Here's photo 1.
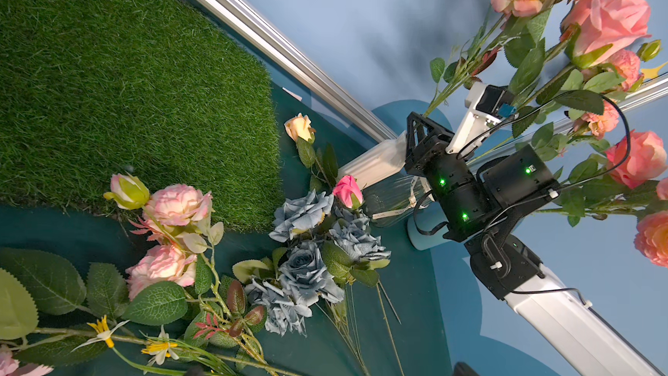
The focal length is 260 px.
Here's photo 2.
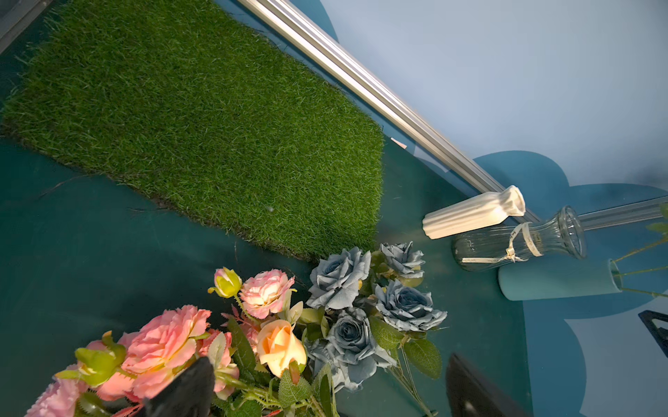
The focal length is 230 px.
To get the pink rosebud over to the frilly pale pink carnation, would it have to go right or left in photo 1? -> left
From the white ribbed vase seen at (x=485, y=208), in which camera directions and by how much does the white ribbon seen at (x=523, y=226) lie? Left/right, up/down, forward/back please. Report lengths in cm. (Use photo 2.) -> 10.8 cm to the right; 2.9 cm down; 4.9 cm forward
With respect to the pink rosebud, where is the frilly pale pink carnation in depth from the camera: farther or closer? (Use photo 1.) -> closer
